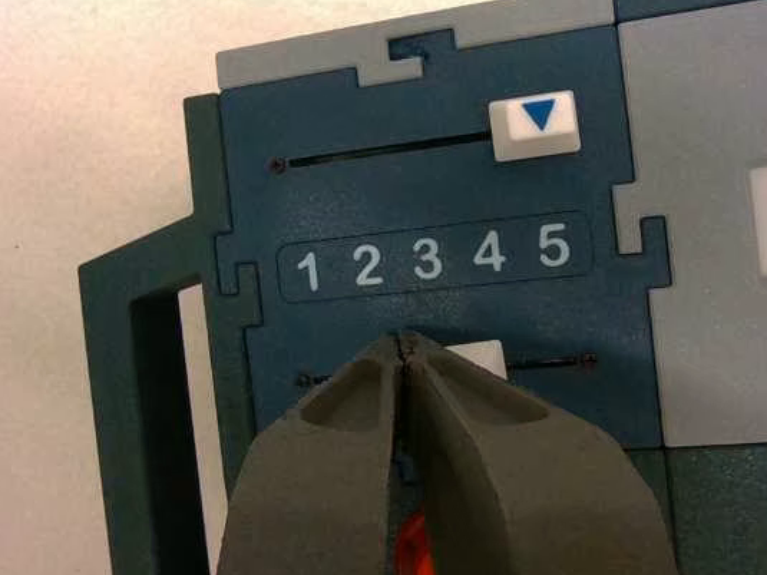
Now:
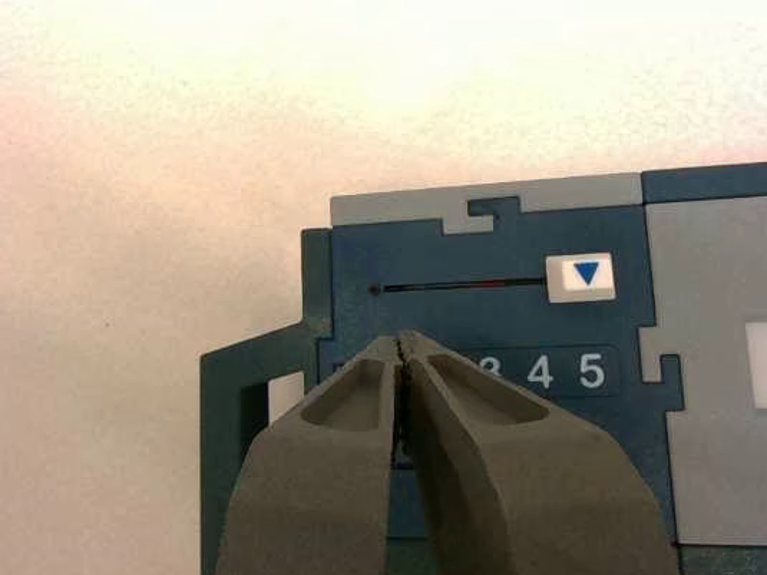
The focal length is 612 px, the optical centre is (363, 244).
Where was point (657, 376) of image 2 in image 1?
[636, 245]
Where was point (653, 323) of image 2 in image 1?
[630, 179]
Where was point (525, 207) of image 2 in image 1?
[462, 41]
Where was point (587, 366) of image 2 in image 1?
[547, 240]
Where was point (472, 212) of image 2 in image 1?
[394, 55]
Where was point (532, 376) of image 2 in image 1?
[479, 258]
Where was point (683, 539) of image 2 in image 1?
[670, 443]
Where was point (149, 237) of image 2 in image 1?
[51, 141]
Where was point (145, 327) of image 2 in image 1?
[58, 245]
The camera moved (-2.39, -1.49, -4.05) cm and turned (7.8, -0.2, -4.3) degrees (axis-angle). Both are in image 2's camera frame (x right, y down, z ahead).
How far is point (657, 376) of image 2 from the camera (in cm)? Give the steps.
Match in image 1: (636, 245)
Lens distortion: small
Corrected for the turn = (636, 245) rotated by (-7.8, 0.2, 4.3) degrees = (638, 350)
Shift in y = 350 - 376 = -26 px
Pixels from centre = 350 - 244 = 106 px
Depth = (focal length * move down - pixels from centre * move ahead) / shift = (612 * (-1.49) - 106 * (-4.05)) / (-26) = (-911.88 - (-429.3)) / (-26) = -482.58 / (-26) = 18.6 cm
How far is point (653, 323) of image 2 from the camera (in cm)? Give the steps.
Match in image 1: (630, 179)
Lens distortion: small
Corrected for the turn = (630, 179) rotated by (-7.8, 0.2, 4.3) degrees = (633, 283)
Shift in y = 283 - 323 = -40 px
Pixels from centre = 283 - 244 = 39 px
Depth = (focal length * move down - pixels from centre * move ahead) / shift = (612 * (-1.49) - 39 * (-4.05)) / (-40) = (-911.88 - (-157.95)) / (-40) = -753.93 / (-40) = 18.8 cm
